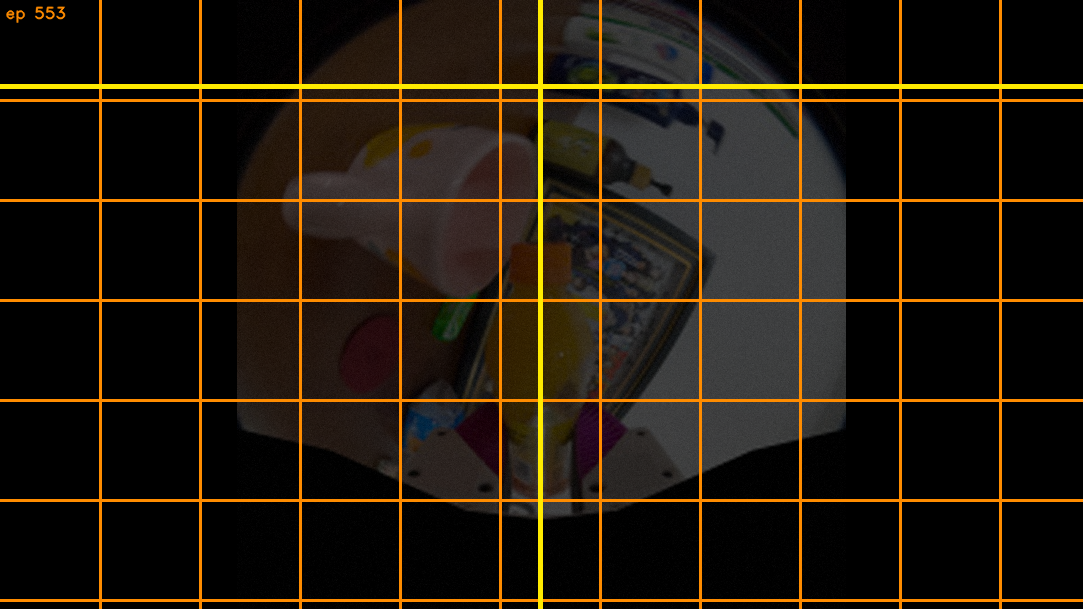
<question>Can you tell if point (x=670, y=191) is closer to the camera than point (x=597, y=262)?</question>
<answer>Yes.</answer>
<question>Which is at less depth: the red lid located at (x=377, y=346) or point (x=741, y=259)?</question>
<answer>The red lid located at (x=377, y=346).</answer>
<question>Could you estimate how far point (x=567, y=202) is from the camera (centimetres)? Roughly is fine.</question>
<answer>36 cm.</answer>
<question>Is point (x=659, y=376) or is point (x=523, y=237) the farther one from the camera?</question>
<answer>Point (x=659, y=376).</answer>
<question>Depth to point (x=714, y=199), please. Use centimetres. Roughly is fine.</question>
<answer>37 cm.</answer>
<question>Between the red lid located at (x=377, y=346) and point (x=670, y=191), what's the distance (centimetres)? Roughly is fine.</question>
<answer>40 cm.</answer>
